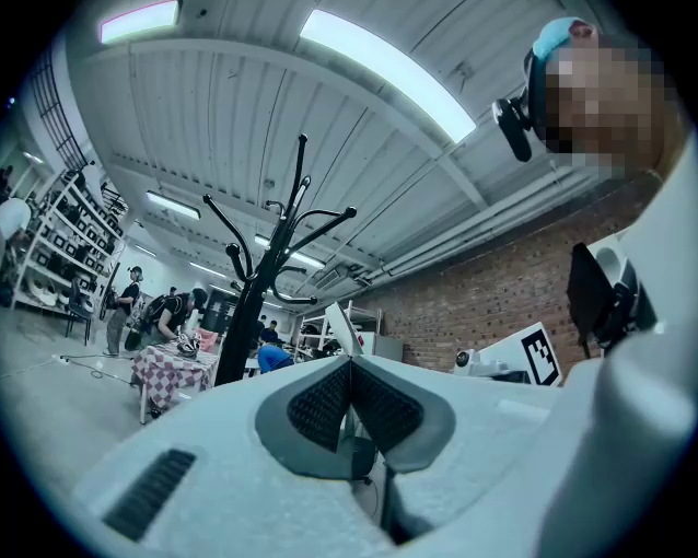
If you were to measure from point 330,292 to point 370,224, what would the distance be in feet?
7.922

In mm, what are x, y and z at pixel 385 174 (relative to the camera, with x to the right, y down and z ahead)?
(383, -1092, 1532)

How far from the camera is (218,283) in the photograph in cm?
428.8

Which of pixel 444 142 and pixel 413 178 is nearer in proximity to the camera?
pixel 444 142

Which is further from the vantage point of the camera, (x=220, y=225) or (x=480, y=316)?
(x=220, y=225)

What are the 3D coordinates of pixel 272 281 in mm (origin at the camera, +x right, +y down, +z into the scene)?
(-167, 7, 345)

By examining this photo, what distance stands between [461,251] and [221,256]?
5.098m

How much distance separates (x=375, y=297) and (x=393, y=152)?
241.8 centimetres

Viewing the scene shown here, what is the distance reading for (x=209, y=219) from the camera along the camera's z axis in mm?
2579

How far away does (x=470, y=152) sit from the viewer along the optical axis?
1.096 meters

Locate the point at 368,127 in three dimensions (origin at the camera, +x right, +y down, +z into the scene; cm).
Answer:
(16.6, -131.7, 112.5)

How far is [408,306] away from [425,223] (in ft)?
4.008

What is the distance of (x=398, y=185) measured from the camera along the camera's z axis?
1625 millimetres

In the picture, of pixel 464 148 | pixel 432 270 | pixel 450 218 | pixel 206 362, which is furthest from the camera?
pixel 432 270

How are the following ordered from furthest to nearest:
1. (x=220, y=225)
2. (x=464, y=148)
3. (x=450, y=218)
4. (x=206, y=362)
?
(x=220, y=225) → (x=450, y=218) → (x=206, y=362) → (x=464, y=148)

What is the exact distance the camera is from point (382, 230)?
2343 millimetres

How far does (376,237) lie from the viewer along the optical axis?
2.528 meters

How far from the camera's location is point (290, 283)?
14.263 feet

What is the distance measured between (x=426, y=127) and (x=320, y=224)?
1.845 metres

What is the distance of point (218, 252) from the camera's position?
11.312 ft

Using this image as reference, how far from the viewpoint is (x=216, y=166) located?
1.551 meters

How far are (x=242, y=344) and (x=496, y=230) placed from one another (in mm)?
2201

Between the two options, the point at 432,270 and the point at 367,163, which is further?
the point at 432,270
